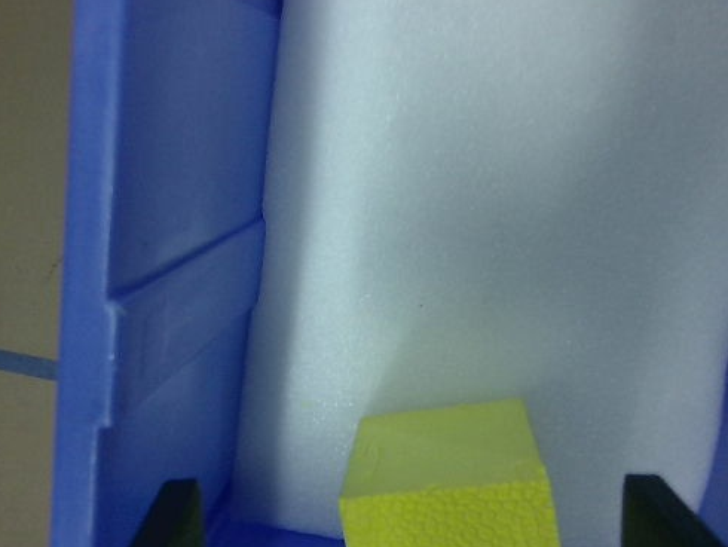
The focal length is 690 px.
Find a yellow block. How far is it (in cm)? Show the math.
Position in the image: (446, 506)
Edge pixels: (343, 523), (550, 498)
Size in the image = sqrt((550 - 343)**2 + (523 - 498)**2) = 209 px
True size ~ 5.9 cm
Depth = focal length * true size / size in the image = 690 * 5.9 / 209 = 19.5 cm
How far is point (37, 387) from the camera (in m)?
0.31
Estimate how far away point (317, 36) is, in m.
0.23
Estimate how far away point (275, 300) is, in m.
0.25
